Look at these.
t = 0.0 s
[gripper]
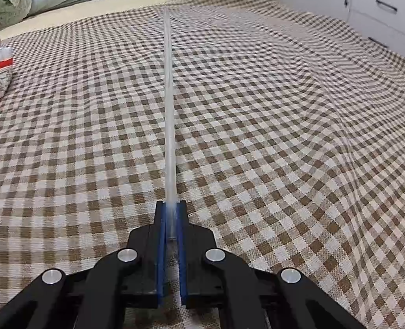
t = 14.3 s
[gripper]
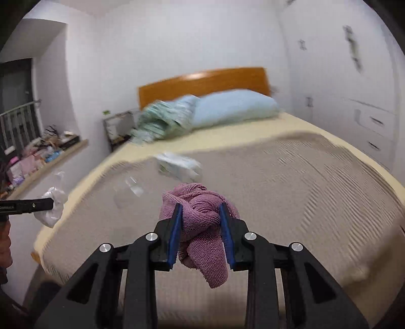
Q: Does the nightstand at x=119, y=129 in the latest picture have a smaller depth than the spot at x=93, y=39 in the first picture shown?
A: No
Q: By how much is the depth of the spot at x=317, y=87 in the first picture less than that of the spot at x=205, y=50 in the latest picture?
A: 53.7 in
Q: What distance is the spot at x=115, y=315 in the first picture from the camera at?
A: 2.1 in
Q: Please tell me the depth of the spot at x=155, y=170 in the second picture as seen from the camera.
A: 28.8 in
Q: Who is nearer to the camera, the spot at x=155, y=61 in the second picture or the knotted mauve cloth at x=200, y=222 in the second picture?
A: The knotted mauve cloth at x=200, y=222 in the second picture
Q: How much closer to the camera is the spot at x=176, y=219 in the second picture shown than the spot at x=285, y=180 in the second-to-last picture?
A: 1.8 in
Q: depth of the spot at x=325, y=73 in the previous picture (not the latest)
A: 10.8 in
